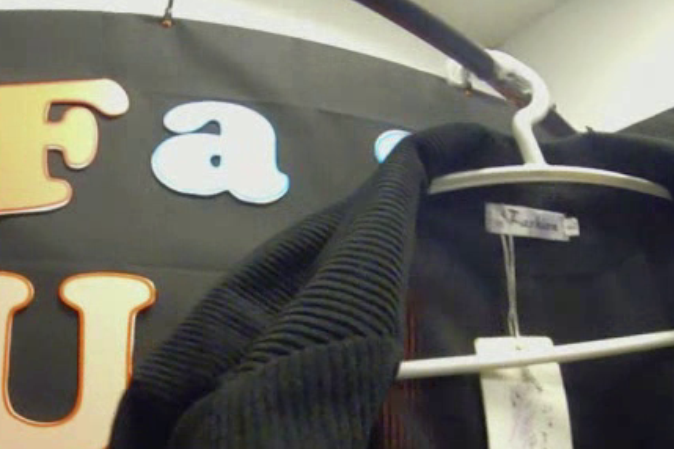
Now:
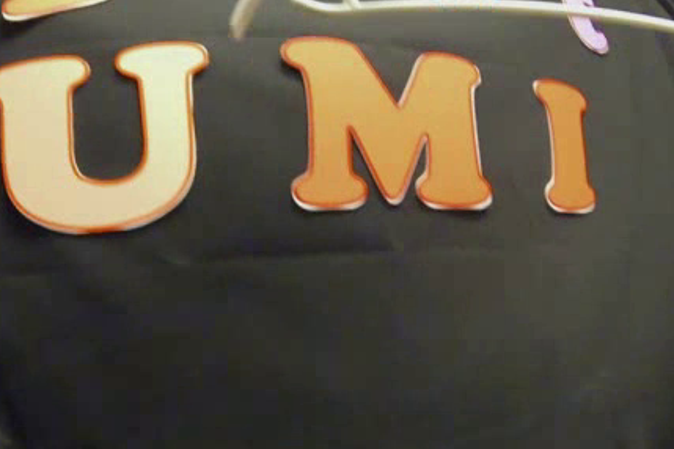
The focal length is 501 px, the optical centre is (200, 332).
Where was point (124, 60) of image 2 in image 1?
[70, 288]
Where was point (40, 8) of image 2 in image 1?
out of view
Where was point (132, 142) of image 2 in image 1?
[67, 383]
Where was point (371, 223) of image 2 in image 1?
out of view
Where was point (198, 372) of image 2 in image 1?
out of view
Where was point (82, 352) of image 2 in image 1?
out of view
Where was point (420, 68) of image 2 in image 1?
hidden
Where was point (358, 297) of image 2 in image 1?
out of view
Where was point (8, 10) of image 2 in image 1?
out of view
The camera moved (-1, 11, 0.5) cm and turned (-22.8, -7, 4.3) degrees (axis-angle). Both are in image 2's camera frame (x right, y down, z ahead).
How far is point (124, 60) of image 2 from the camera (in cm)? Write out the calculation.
Match in image 1: (70, 288)
Lens distortion: too large to triangulate
Estimated depth ~ 61.7 cm
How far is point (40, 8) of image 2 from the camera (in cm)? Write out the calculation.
Match in image 1: out of view, so can't triangulate
Estimated depth ~ 59.1 cm
